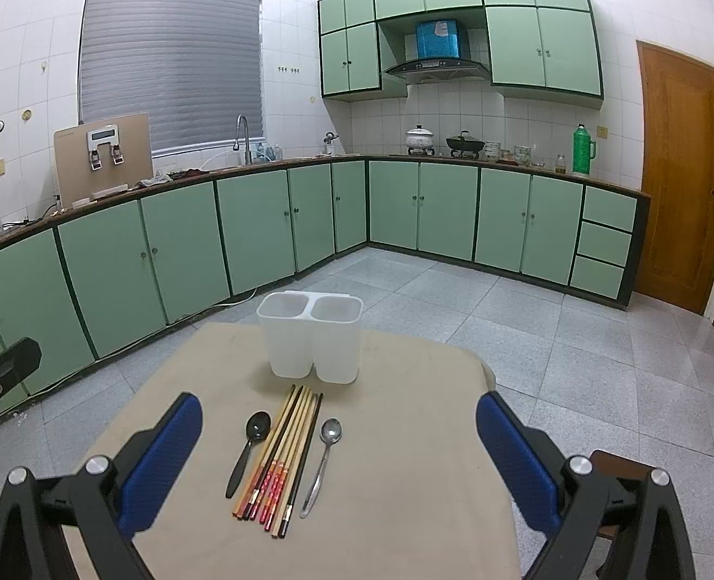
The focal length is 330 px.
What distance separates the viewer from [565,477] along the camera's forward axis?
6.4cm

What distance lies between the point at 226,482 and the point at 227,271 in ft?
5.285

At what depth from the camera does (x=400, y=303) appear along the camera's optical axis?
1.872 m

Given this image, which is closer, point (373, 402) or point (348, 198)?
point (373, 402)

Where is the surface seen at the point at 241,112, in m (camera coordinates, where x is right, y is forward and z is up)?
(-0.840, 2.114, 1.335)

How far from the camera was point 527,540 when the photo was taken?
1.986ft

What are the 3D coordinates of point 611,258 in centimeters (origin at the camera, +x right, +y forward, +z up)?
(162.5, 164.8, 22.2)

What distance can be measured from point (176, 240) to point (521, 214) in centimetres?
206.6

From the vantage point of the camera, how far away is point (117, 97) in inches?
53.52

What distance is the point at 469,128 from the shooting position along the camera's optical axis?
241.9cm

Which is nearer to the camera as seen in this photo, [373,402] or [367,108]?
[373,402]

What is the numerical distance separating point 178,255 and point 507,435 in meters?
1.734

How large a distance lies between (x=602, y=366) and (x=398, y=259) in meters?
1.687

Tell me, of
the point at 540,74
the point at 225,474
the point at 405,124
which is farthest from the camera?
the point at 405,124

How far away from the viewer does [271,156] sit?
7.808 ft

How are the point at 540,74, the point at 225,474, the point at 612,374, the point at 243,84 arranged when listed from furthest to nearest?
the point at 243,84, the point at 540,74, the point at 612,374, the point at 225,474

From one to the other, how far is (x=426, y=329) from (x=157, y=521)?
146.7cm

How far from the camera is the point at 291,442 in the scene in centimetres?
39.3

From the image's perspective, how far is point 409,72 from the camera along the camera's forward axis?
2.152 meters

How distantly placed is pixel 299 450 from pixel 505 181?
6.917 ft

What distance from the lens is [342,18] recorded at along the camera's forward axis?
2.198 m

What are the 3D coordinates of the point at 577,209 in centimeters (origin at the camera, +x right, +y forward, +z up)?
(138.3, 170.7, 51.3)

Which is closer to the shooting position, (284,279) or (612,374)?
(612,374)
